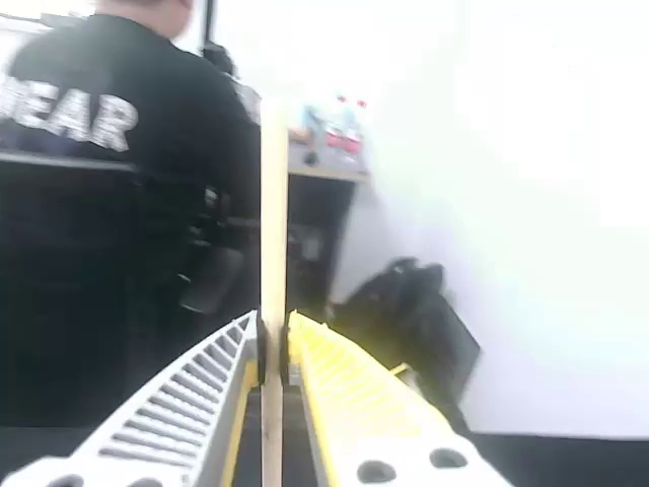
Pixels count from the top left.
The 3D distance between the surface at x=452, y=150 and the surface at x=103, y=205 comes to 92.2 cm.
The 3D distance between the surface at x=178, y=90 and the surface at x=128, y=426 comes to 67.8 cm.
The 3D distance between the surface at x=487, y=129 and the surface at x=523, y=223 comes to 27.0 cm.
